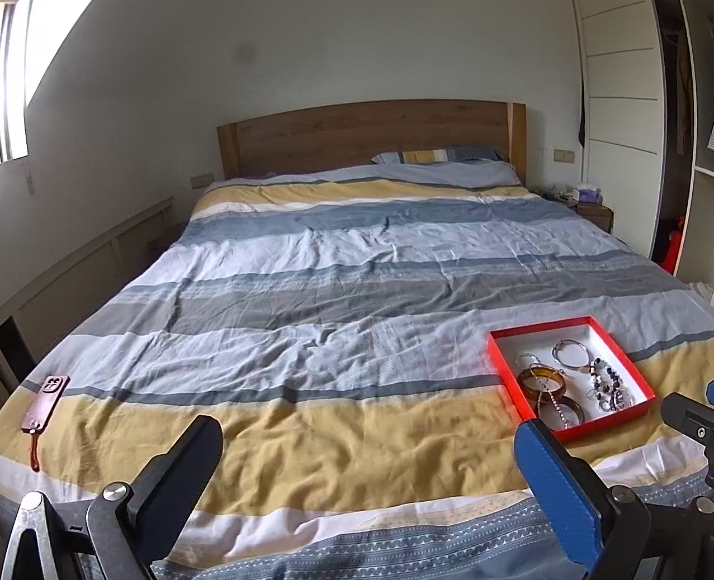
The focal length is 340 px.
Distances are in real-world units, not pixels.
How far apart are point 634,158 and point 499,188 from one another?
2.867 ft

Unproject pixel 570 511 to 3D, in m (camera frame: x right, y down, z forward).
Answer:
(0.053, 0.054, 0.060)

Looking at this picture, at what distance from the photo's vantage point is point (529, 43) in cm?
157.9

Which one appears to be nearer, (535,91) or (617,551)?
(617,551)

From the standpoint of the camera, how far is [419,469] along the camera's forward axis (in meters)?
0.330

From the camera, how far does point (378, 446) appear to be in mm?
372

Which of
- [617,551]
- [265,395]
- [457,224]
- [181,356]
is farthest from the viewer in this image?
[457,224]

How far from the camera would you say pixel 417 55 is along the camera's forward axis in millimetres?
1695

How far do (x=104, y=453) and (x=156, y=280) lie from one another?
66.1cm

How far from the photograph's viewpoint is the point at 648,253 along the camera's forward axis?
4.448ft

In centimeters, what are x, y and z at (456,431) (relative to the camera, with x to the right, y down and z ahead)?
(12.2, 17.2, 38.3)

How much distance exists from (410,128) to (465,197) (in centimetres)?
66.1

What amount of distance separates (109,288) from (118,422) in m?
1.413

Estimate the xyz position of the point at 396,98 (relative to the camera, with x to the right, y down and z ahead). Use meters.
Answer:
(0.221, -1.147, 1.821)

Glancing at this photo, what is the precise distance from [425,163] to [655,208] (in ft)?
4.260

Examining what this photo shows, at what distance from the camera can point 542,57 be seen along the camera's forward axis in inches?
63.34

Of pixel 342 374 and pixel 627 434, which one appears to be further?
pixel 342 374

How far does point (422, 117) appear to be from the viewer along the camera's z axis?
71.63 inches

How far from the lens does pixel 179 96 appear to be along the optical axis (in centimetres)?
177.1

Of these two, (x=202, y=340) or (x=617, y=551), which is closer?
(x=617, y=551)

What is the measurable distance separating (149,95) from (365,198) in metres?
1.697

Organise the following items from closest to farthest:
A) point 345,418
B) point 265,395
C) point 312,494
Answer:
point 312,494 < point 345,418 < point 265,395

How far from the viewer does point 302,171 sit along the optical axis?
77.50 inches
